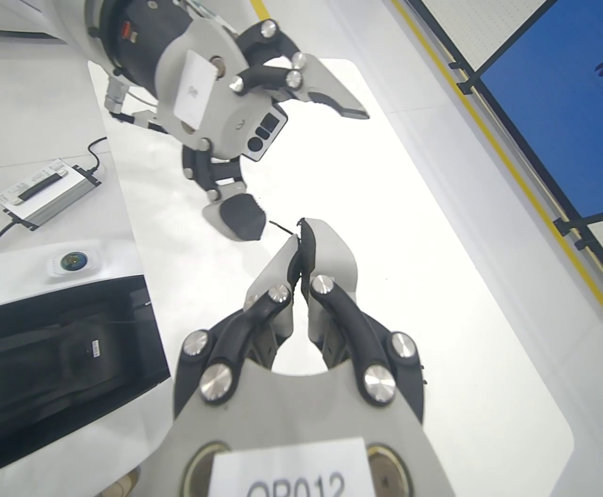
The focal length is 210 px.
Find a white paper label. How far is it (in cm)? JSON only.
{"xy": [323, 468], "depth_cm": 4.5}
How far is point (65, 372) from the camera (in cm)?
50.1
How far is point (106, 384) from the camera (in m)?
0.53
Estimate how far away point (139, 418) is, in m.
0.70
